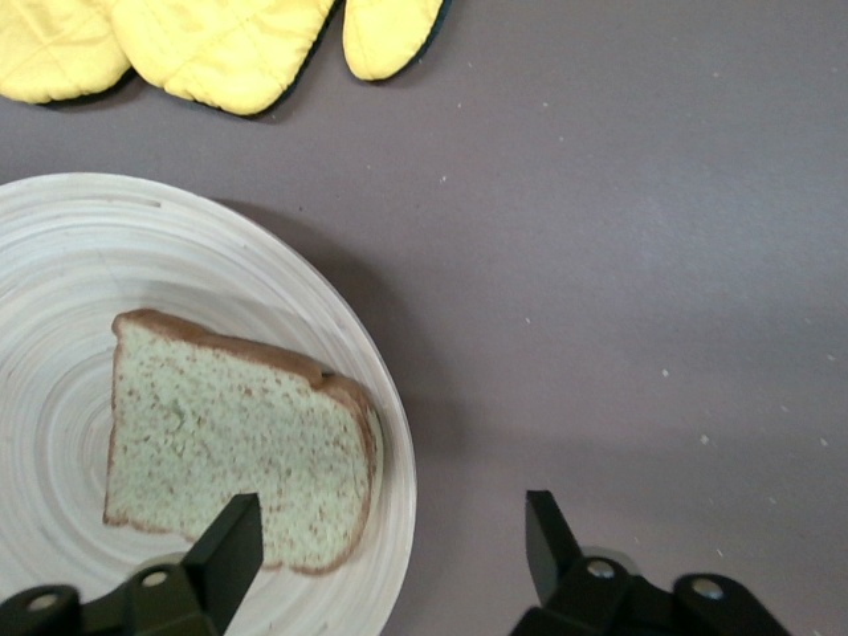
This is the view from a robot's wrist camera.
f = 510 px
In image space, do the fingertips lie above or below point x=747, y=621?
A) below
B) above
B

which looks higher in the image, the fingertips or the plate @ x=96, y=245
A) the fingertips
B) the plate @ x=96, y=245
B

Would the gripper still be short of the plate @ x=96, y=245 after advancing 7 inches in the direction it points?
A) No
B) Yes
A

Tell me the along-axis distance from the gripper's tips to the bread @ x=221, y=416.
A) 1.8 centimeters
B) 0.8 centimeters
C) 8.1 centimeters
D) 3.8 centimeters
C

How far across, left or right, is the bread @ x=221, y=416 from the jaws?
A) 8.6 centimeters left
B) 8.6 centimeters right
A

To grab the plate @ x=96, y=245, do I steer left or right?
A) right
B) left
B

